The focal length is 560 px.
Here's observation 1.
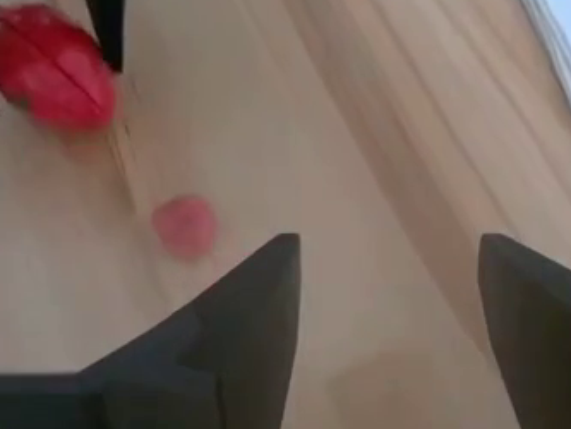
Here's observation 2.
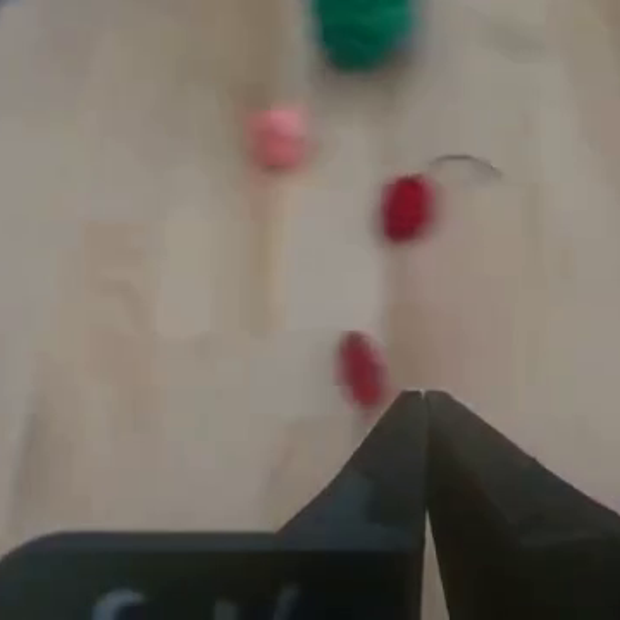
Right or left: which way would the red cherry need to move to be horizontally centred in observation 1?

Right

